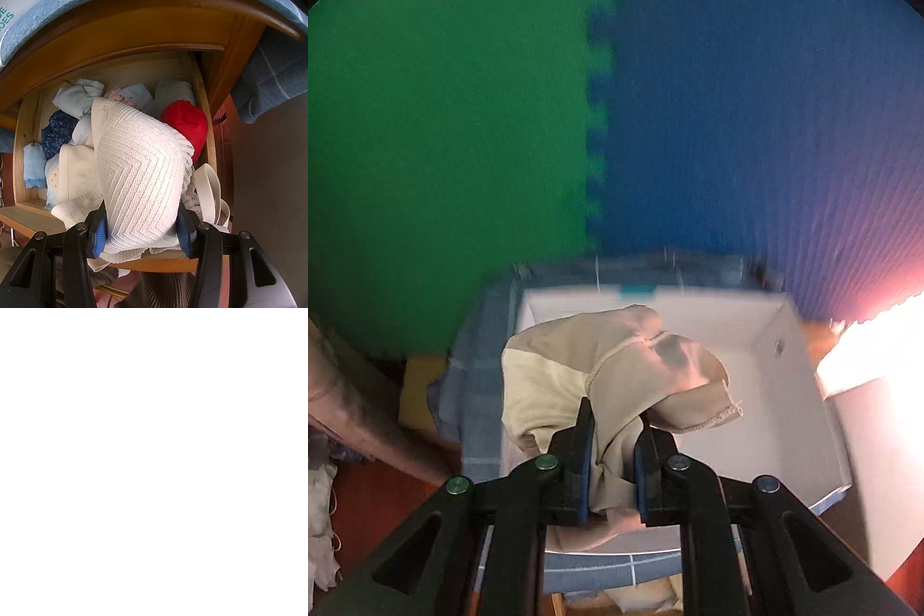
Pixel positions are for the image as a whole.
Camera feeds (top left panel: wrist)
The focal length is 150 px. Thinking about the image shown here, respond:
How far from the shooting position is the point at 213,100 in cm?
17.8

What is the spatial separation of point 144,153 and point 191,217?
51 mm

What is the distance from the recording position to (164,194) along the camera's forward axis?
84 millimetres

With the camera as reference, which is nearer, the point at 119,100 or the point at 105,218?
the point at 105,218

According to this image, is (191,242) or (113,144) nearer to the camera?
(191,242)

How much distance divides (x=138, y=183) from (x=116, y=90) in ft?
0.58

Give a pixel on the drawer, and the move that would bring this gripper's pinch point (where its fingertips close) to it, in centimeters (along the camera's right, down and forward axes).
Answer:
[208,142], offset (7.2, -5.5, 3.3)

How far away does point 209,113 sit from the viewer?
0.17 meters

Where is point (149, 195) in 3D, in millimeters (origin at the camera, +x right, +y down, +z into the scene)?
(-2, 24, 83)

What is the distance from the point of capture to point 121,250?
0.09 metres

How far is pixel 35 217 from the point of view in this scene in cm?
15.7

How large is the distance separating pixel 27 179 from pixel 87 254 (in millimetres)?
269

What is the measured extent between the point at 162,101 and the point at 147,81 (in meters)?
0.08

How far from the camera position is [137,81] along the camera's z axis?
0.25m

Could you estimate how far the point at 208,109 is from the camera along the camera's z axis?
0.551ft

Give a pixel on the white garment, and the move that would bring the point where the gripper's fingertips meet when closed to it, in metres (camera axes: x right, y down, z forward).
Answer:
(139, 180), offset (0.001, -0.027, -0.044)

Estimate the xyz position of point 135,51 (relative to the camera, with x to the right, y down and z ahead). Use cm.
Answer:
(-1.4, -9.2, 10.6)

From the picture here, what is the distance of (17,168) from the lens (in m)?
0.20

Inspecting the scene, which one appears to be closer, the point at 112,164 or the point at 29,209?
the point at 112,164
